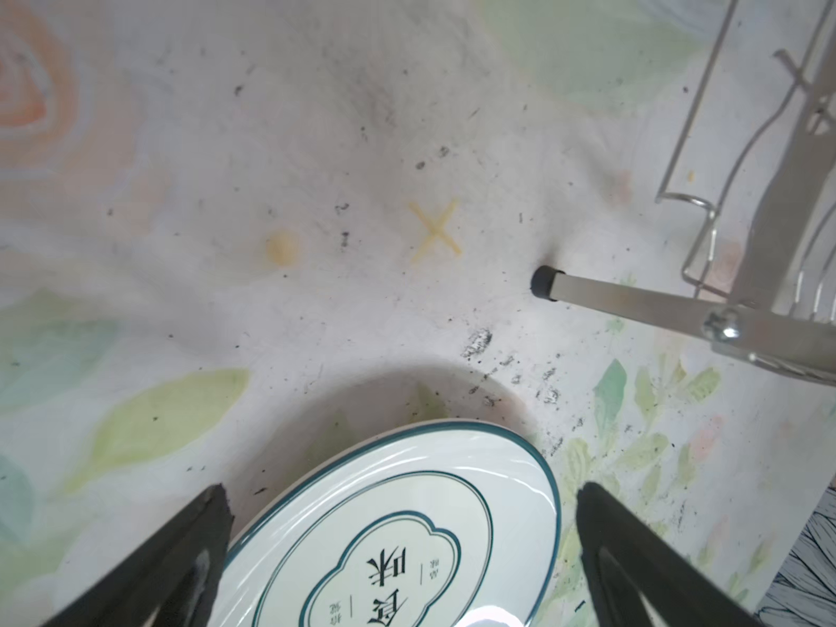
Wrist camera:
How far left or right should I steer the arm to line up with the plate near (393,536)?
=> 0.5 cm to the left, roughly.
Along the tool's up/down axis, how far is the plate near (393,536) from the gripper's pointing line?
=> Target offset 8.9 cm down.
How deep is the plate near (393,536) relative to the fingertips, in the gripper's pointing direction?
=> Looks like 4.9 cm.
